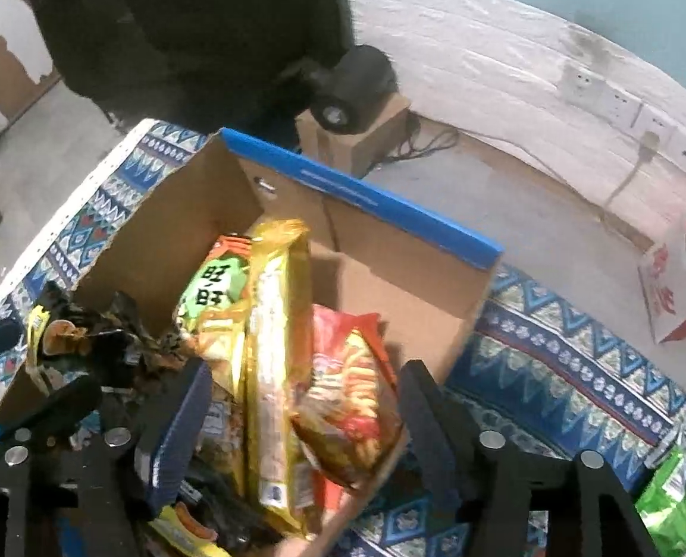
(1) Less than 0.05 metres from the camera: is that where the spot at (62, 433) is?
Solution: No
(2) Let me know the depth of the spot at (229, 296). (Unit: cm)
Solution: 26.8 centimetres
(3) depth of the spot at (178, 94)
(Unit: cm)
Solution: 52.9 centimetres
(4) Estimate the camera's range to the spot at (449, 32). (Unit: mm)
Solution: 623 millimetres
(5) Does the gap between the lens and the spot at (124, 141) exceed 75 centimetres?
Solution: No
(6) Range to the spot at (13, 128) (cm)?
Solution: 137.3 centimetres
